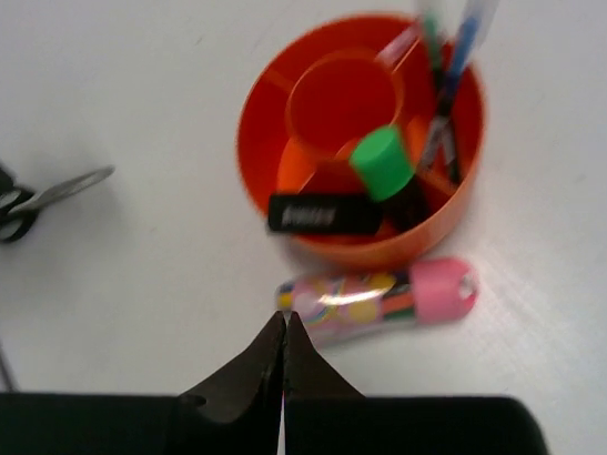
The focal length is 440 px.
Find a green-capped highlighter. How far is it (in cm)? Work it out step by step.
Location: (378, 160)
Edges: (368, 191), (413, 169)
Size in pixels = √((413 - 368)² + (191 - 169)²) = 50 px
Actual size ≈ 2.6 cm
Depth = focal length · actual size / size in pixels = 440 · 2.6 / 50 = 22.9 cm
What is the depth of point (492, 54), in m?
0.33
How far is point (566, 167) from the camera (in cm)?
29.9
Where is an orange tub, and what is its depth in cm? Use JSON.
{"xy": [384, 94], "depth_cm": 24.9}
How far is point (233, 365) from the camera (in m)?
0.10
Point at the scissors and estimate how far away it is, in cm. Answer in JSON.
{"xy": [13, 208], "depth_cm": 45.4}
